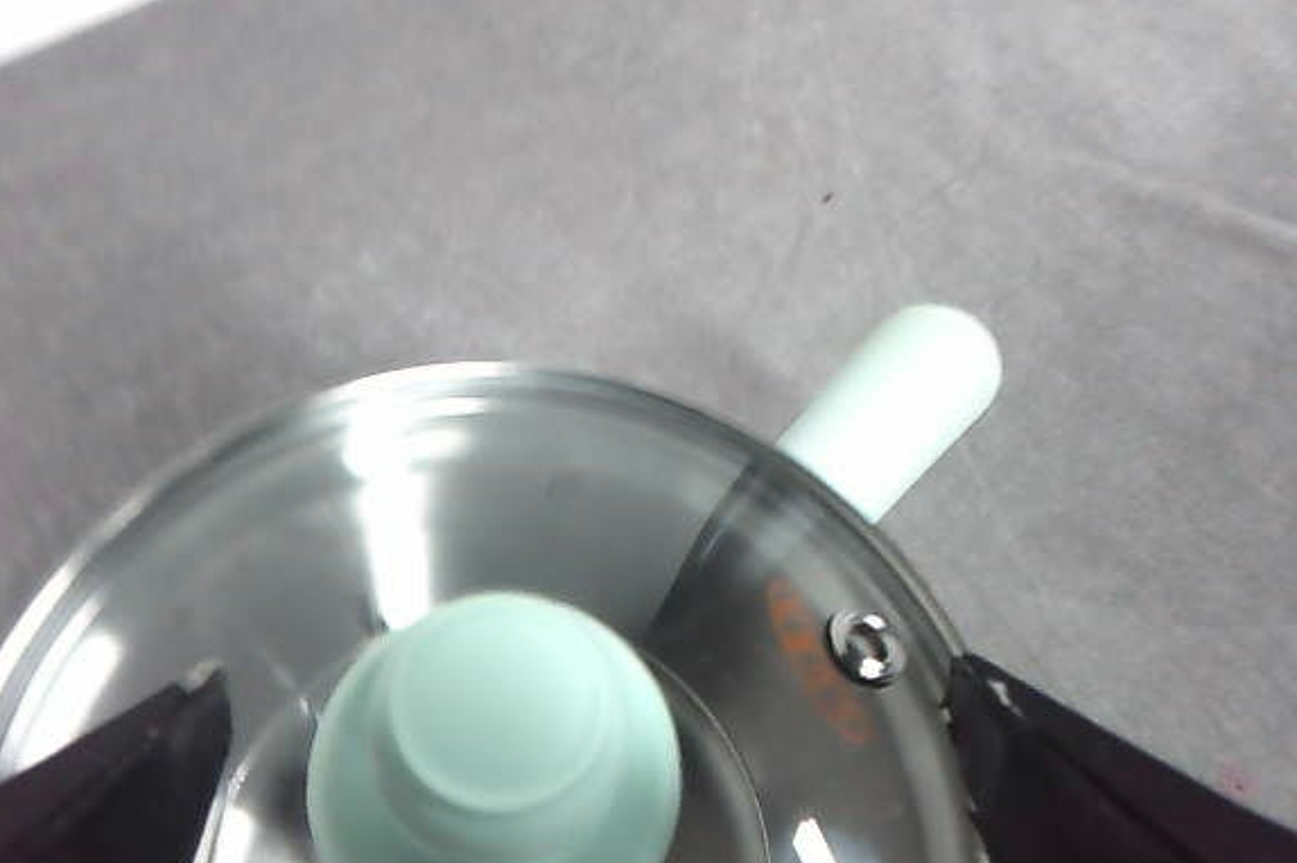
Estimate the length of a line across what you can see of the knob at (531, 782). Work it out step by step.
Physical span ≈ 4.8 cm
Edges: (308, 782), (681, 782)
Span in the image = 681 − 308 = 373 px
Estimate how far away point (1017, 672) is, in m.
0.324
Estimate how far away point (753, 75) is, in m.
0.469
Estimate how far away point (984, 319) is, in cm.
40.0
